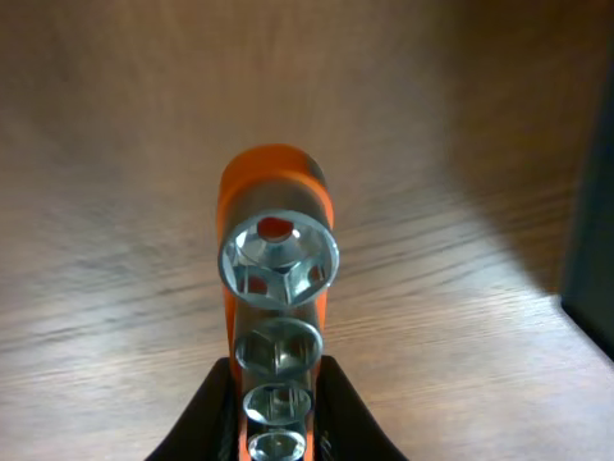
Please tell me the depth of the spot at pixel <119, 383> as seen from the camera. Report lengths in centimeters. Number only. -> 17.4
Please tell me the depth of the spot at pixel <179, 234> as seen from the camera. Report lengths in centimeters. Number only. -> 14.3
Please tell me the depth of the spot at pixel <453, 81> as seen from the camera. Report lengths in centimeters. Number only. -> 12.7
Please tell me the depth of the spot at pixel <35, 41> as seen from the camera. Report lengths in centimeters. Number only. -> 10.9
Please tell me the depth of the spot at pixel <398, 360> as seen from the camera. Report lengths in centimeters. Number only. -> 18.3
